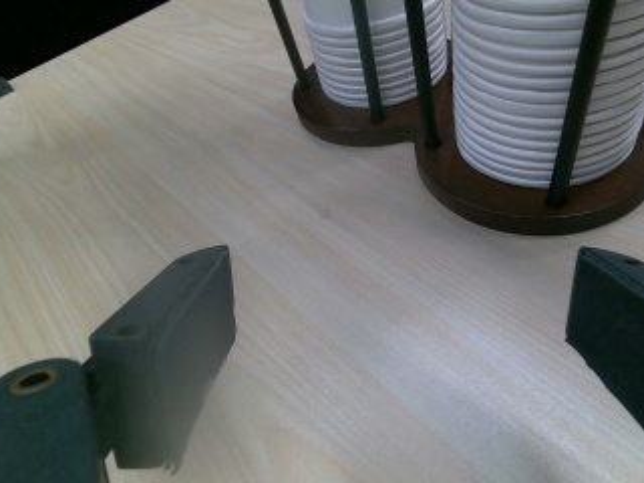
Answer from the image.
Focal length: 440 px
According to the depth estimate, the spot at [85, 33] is 594mm from the camera.
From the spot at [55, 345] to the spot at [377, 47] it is 198mm.
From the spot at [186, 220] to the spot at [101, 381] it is 172mm.
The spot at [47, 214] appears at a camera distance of 270mm.
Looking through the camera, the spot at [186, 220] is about 232mm away.
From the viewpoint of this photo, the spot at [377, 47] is 208mm away.
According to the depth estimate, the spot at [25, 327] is 213mm from the camera.
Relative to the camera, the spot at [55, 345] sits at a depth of 200mm.
